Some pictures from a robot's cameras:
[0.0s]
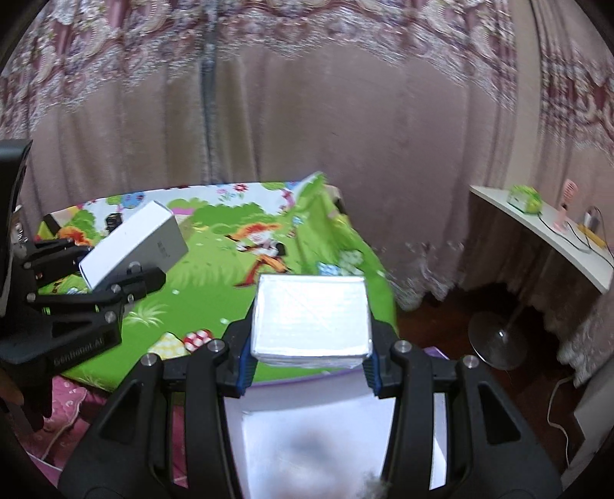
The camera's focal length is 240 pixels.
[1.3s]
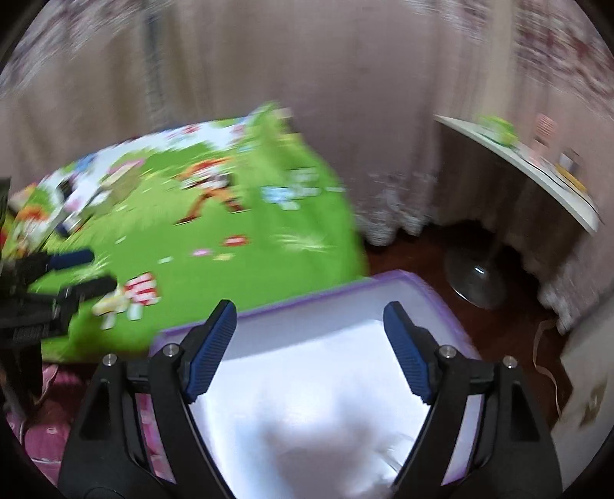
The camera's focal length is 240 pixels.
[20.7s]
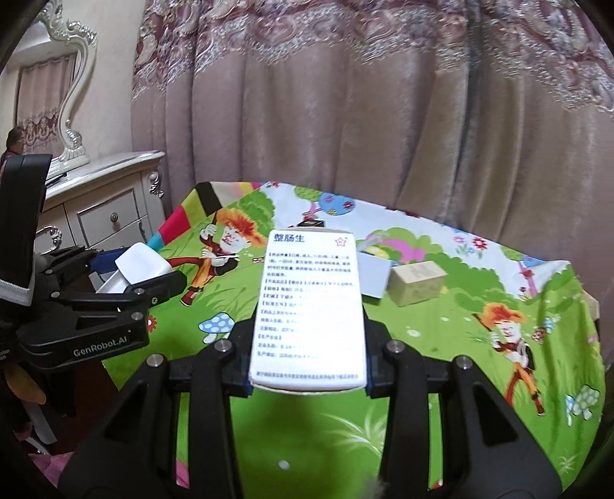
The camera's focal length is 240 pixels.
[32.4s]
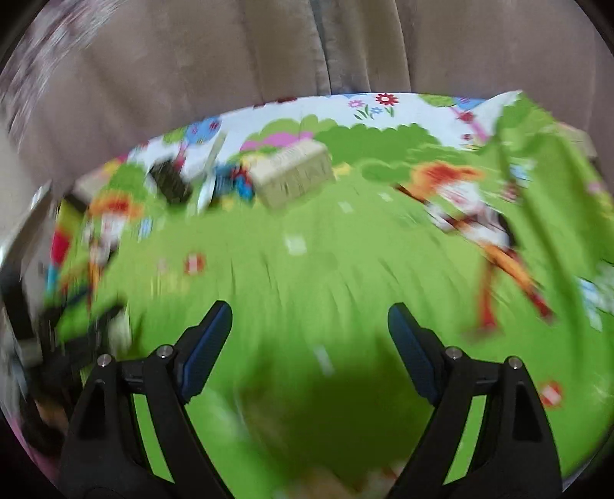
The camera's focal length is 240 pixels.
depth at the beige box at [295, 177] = 26.9cm
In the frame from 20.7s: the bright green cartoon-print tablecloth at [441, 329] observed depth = 31.5cm
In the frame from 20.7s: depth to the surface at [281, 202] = 62.1cm
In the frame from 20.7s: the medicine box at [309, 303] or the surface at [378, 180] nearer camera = The medicine box at [309, 303]
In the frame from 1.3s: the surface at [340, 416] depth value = 23.6cm
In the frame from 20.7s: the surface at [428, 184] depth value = 49.9cm
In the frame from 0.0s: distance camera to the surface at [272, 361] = 8.1cm
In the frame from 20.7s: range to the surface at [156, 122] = 67.9cm
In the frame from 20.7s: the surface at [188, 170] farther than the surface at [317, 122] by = 9.3cm
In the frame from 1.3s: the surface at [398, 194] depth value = 88.6cm
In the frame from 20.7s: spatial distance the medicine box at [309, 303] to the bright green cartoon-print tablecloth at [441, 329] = 33.5cm
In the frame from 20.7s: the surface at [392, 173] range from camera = 53.1cm
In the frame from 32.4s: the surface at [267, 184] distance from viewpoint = 25.4cm
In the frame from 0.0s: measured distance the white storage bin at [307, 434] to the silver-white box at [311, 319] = 30.5cm
